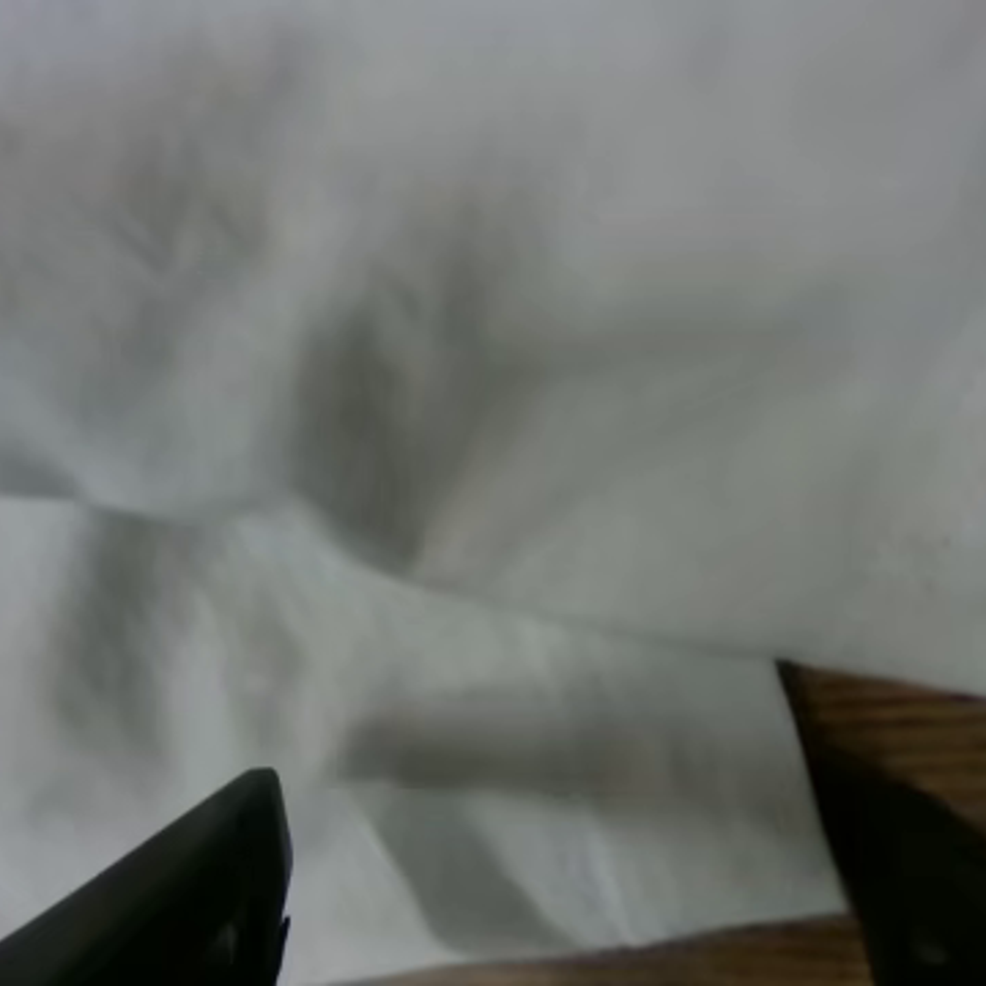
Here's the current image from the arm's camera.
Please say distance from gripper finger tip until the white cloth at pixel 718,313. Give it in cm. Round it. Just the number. 5
